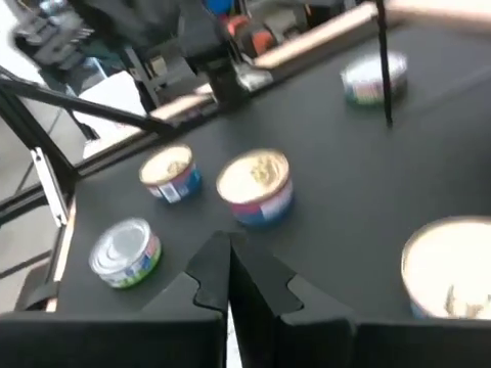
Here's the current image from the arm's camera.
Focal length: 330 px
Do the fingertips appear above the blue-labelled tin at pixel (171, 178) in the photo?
no
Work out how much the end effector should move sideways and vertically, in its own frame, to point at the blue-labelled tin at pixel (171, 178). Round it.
5 cm left, then 10 cm down
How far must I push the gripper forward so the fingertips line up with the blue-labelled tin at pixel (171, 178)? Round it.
34 cm
